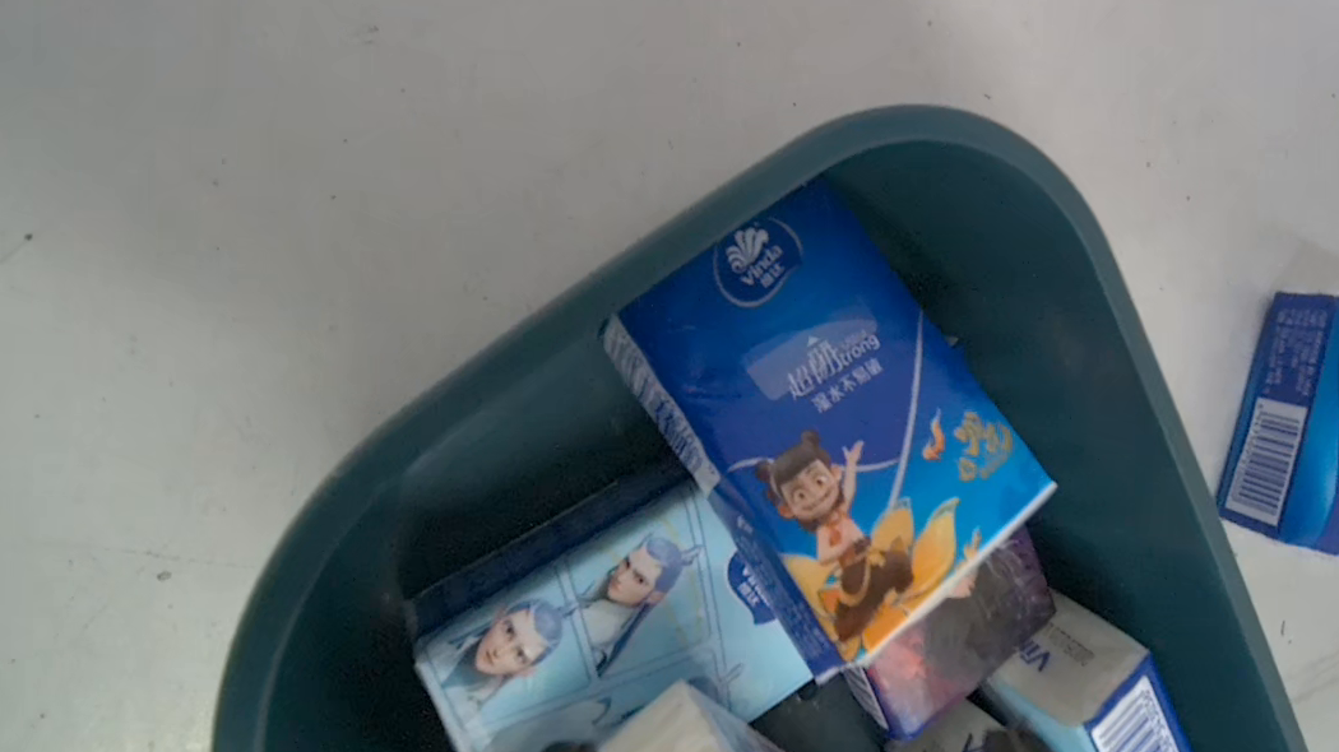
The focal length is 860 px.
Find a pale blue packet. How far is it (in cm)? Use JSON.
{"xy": [620, 603], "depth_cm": 16.2}
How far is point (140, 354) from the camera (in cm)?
15.2
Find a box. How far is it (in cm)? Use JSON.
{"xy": [824, 412], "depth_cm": 14.9}
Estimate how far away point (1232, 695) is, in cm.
20.0
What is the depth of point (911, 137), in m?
0.14
